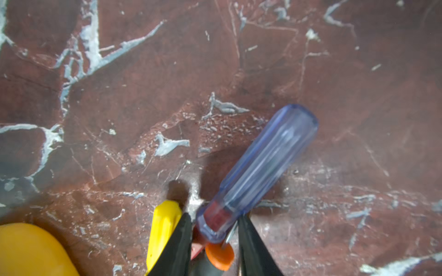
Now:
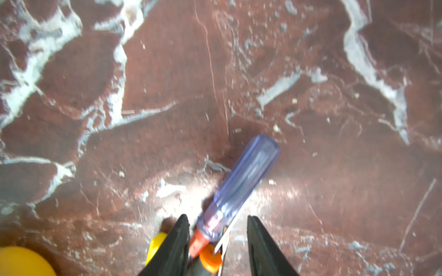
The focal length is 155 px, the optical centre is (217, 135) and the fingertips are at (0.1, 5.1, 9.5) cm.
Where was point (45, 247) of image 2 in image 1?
[51, 223]
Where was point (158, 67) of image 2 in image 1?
out of view
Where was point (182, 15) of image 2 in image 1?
out of view
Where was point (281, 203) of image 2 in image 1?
[324, 150]
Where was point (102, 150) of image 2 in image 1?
[87, 104]
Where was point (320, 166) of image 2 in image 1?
[386, 85]
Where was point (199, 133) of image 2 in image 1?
[199, 61]
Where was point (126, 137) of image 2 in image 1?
[109, 83]
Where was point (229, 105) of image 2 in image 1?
[237, 10]
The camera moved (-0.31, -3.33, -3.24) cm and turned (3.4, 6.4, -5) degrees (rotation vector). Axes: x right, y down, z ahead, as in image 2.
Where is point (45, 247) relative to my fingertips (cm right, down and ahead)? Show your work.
In image 1: (51, 223)
Lens distortion: small
Corrected for the turn = (51, 223) rotated by (-3.4, -6.4, 5) degrees = (-9, 231)
Parallax in x = -9 - 45 = -54 px
Pixels from centre = -9 - 217 = -226 px
Depth = (focal length · move right - pixels from centre · move ahead) / parallax = (155 · (-0.31) - (-226) · (-3.24)) / (-54) = (-48.05 - 732.24) / (-54) = -780.29 / (-54) = 14.4 cm
Right of the camera ≈ -15.9 cm
Down from the camera ≈ 9.7 cm
Offset = (right, down, depth) - fingertips = (-15.9, 9.7, 14.4) - (0.1, 5.1, 9.5) = (-16.0, 4.6, 4.9) cm
Is that point where the fingertips would close? no
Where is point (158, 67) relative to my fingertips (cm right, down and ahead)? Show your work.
In image 1: out of view, so can't triangulate
Estimated depth ≈ 11.6 cm
Right of the camera ≈ -4.4 cm
Down from the camera ≈ -4.8 cm
Offset = (right, down, depth) - fingertips = (-4.4, -4.8, 11.6) - (0.1, 5.1, 9.5) = (-4.5, -9.9, 2.1) cm
Is that point where the fingertips would close? no
